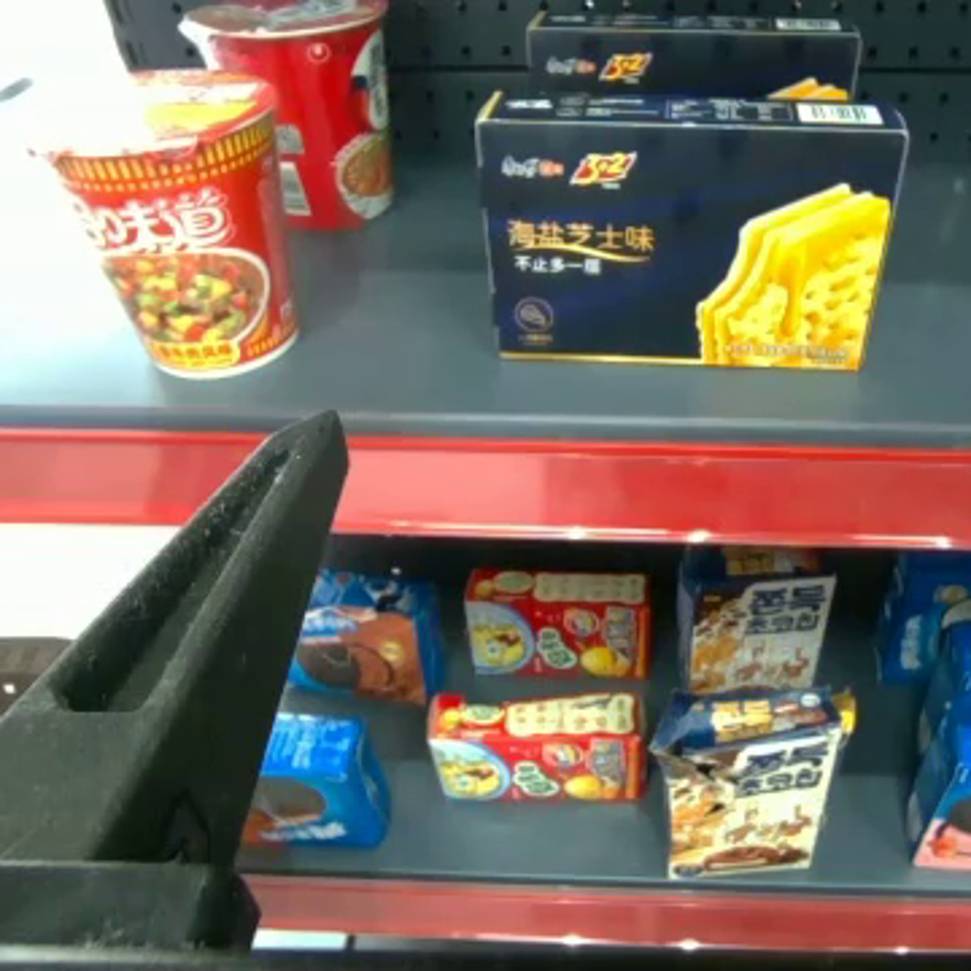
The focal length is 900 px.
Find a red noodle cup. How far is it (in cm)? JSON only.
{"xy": [171, 173], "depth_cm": 31.3}
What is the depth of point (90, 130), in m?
0.314
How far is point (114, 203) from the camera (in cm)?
31.5
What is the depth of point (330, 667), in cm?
72.2
